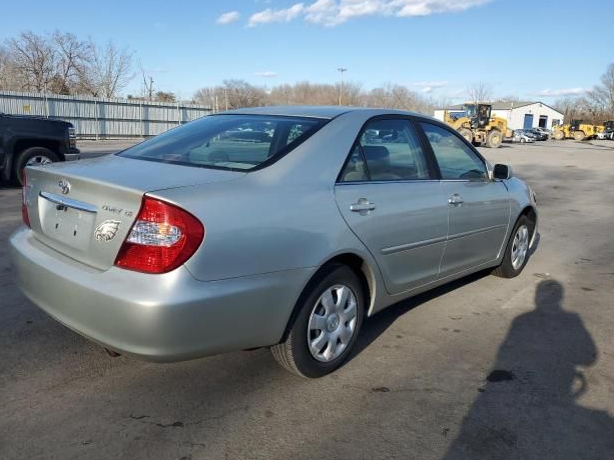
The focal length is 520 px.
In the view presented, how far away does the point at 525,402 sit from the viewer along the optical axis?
2.94 metres

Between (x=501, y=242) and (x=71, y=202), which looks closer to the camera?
(x=71, y=202)

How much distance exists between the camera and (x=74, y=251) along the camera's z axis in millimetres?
2653

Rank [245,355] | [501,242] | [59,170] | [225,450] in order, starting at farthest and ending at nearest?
[501,242]
[245,355]
[59,170]
[225,450]

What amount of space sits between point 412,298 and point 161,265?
9.14ft

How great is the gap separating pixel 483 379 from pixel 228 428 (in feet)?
5.18

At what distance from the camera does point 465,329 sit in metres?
3.98

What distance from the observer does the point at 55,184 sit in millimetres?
2847

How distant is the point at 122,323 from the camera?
2356 mm

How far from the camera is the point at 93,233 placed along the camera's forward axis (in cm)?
255

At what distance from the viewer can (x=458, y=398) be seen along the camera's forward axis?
2.96 meters

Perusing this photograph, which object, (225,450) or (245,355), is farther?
(245,355)

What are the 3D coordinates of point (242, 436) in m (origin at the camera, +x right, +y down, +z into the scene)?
(-0.31, 1.01, 2.56)

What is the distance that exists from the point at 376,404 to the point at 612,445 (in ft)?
3.80

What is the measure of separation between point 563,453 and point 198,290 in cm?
189

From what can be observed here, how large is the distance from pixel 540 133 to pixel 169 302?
59736 millimetres

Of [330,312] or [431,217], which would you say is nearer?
[330,312]

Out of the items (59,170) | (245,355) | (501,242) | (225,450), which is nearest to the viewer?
(225,450)

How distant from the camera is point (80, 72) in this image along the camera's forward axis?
153ft

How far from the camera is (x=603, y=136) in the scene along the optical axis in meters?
59.1

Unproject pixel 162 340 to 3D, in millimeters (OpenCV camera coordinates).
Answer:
(-649, 498, 2347)

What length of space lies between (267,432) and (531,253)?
493 cm

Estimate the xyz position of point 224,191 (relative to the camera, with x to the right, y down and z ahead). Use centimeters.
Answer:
(-40, -19, 252)
